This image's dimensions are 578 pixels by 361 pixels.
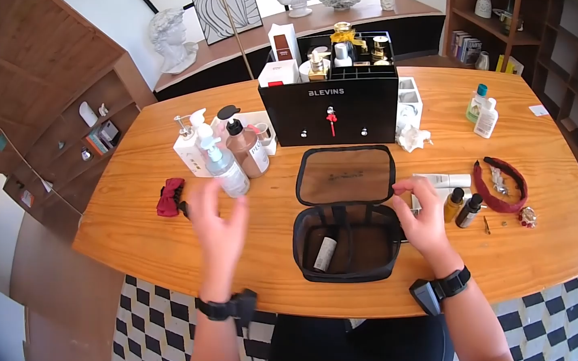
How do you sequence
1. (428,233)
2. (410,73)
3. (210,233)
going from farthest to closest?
1. (410,73)
2. (210,233)
3. (428,233)

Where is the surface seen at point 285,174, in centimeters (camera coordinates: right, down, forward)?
(-0.9, -1.6, 62.9)

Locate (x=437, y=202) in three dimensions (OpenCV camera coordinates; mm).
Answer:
(220, 35, 322)

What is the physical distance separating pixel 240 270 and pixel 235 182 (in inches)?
7.74

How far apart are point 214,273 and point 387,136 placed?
0.478m

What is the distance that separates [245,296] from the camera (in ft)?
1.227

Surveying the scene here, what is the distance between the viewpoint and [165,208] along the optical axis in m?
0.612

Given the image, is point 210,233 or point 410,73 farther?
point 410,73

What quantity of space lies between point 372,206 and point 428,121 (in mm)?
361

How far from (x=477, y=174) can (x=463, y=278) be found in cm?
27.5

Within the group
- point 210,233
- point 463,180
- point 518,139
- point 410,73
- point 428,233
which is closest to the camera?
point 428,233

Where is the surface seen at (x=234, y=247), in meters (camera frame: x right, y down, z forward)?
(-0.086, 0.103, 0.372)

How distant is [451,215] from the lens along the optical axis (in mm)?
421

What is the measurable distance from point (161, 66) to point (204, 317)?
2122 mm

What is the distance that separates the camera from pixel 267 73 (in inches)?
20.22

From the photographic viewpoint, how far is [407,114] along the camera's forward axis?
531 mm

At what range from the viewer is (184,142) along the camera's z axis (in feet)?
1.956

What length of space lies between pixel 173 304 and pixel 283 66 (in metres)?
1.389

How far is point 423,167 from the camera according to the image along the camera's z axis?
1.696 ft

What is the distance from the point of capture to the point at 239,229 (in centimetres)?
37.7

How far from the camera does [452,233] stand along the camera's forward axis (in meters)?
0.409

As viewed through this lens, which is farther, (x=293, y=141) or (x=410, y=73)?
(x=410, y=73)
